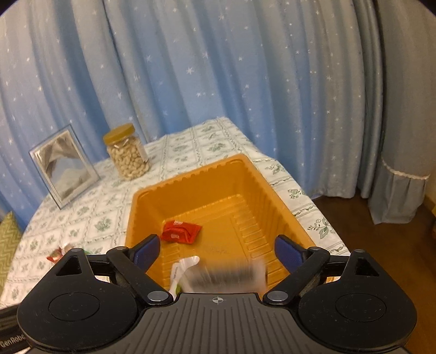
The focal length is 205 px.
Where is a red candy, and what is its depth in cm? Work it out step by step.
Position in the image: (179, 232)
Opposite edges: (179, 243), (182, 221)
Apparent size = √((182 - 179)² + (243 - 221)²) = 22 px
Real size ≈ 3.5 cm
Distance from the camera = focal length · real size / apparent size = 205 · 3.5 / 22 = 32.6 cm
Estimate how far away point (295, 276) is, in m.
0.068
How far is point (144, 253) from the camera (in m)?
0.104
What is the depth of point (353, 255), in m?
0.073
